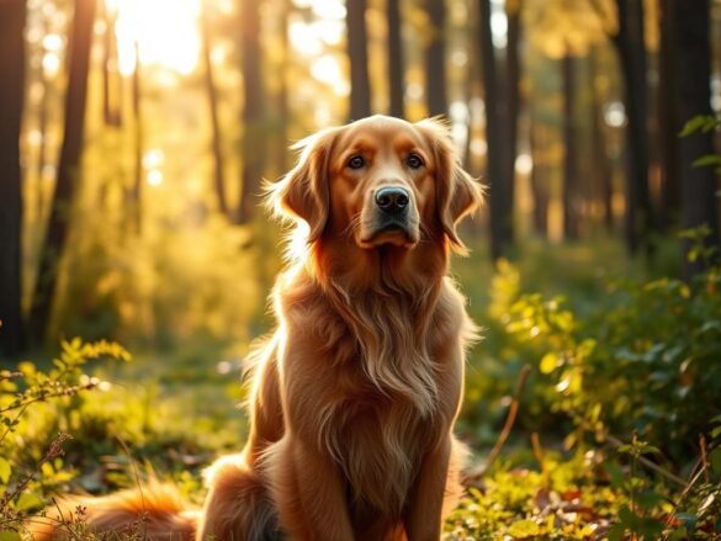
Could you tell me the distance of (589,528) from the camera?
382 centimetres

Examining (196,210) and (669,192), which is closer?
(669,192)

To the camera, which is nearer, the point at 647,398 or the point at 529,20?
the point at 647,398

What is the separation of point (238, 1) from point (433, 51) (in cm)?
579

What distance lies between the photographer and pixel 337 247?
11.4 ft

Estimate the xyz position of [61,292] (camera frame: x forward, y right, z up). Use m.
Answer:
(10.56, -3.85, -0.29)

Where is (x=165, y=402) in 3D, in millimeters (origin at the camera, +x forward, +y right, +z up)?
(7124, -1689, -1144)

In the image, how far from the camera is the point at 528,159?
34226 mm

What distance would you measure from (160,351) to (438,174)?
866cm

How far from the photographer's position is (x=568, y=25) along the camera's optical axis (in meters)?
14.9

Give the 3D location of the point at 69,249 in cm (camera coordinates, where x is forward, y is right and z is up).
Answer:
(1060, -376, 27)

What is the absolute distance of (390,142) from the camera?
3439 mm

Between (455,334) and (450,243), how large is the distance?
40cm

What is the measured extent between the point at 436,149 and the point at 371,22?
19.5 meters

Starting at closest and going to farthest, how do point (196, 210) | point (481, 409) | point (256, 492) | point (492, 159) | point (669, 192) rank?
point (256, 492), point (481, 409), point (669, 192), point (492, 159), point (196, 210)

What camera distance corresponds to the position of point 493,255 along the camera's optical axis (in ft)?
57.6

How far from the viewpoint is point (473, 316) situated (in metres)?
11.2

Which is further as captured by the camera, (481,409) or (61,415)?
(481,409)

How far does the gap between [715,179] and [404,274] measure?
5.40m

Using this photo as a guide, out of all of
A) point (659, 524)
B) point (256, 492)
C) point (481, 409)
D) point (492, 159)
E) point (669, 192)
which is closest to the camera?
point (659, 524)

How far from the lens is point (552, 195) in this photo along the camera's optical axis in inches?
1810

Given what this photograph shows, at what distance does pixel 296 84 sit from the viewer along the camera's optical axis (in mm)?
25091

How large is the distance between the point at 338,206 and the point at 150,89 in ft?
63.1
